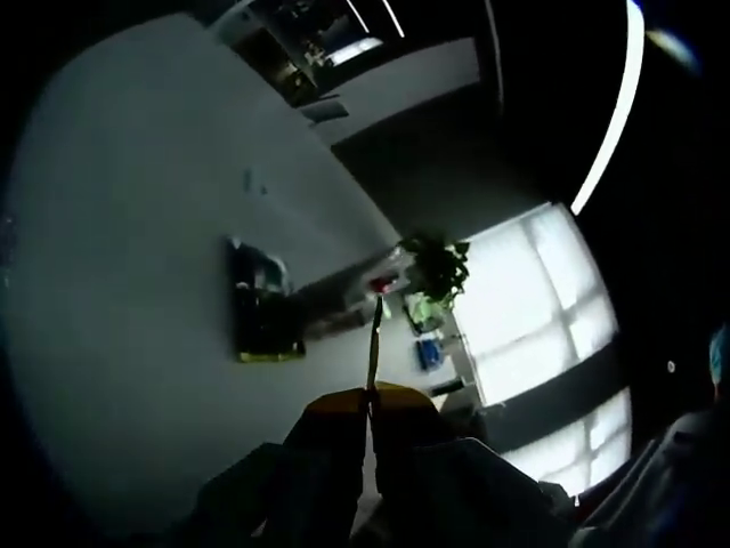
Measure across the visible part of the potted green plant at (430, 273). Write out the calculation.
True size ≈ 27.5 cm
Edges: (426, 295), (439, 237)
Apparent size = √((439 − 426)² + (295 − 237)²) = 59 px
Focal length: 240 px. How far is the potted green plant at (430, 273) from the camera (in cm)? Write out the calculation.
Depth = focal length × true size ÷ apparent size = 240 × 27.5 ÷ 59 = 111.9 cm
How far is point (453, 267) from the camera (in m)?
1.080
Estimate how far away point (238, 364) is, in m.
0.216
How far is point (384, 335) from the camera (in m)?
0.658
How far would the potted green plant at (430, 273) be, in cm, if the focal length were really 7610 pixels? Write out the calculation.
Depth = focal length × true size ÷ apparent size = 7610 × 27.5 ÷ 59 = 3547.0 cm
